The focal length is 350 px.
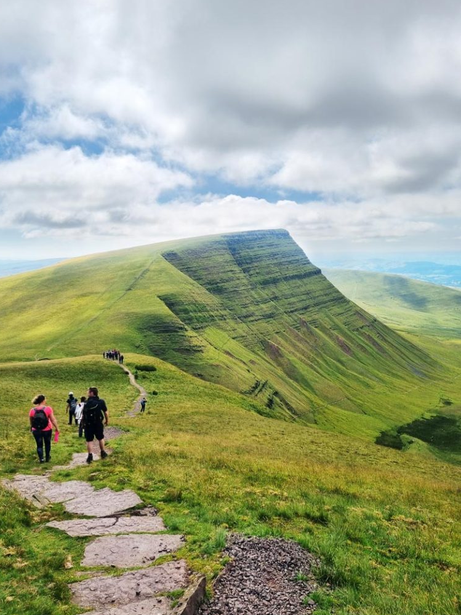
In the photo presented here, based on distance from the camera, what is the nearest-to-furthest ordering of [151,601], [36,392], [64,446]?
[151,601] → [64,446] → [36,392]

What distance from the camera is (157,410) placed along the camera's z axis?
44383 millimetres

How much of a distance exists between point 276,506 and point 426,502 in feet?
30.9

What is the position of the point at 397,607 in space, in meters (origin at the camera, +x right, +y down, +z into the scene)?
(3.91, 7.09, 8.23)

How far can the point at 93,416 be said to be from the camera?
20032 mm

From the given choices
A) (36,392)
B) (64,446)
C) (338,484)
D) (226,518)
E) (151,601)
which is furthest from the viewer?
(36,392)

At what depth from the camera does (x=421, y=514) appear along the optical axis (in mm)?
15741

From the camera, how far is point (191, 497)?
15.3 metres

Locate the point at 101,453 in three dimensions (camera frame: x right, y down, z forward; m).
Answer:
(-7.78, 8.86, 21.02)

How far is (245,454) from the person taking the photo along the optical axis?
82.1 ft

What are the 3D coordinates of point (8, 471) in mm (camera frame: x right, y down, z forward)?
(-11685, 8717, 18335)

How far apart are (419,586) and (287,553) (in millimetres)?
3583

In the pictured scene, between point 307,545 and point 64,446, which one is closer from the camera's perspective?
point 307,545

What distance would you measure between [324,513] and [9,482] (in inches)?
575

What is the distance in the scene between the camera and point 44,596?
27.9 feet

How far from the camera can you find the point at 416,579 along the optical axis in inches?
391

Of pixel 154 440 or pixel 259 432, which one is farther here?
pixel 259 432

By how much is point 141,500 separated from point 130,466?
192 inches

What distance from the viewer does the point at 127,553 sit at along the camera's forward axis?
34.9ft

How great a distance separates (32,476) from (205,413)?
29327 millimetres

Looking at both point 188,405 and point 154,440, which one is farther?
point 188,405

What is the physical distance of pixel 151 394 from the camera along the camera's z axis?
182 ft

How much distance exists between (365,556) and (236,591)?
4779mm
